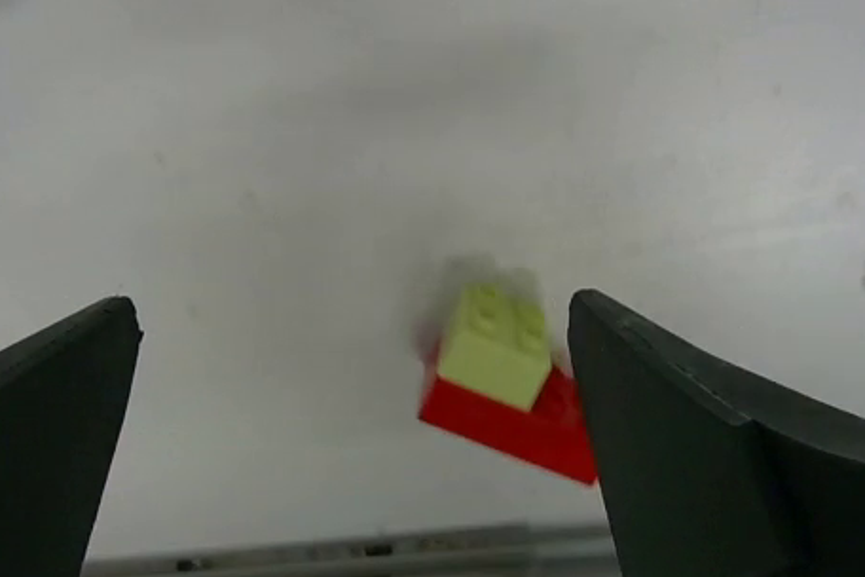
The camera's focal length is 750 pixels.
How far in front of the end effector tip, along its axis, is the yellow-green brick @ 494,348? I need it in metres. 0.036
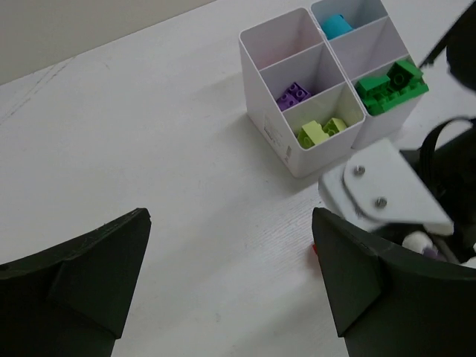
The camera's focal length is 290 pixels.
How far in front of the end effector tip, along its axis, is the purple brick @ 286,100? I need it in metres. 0.238
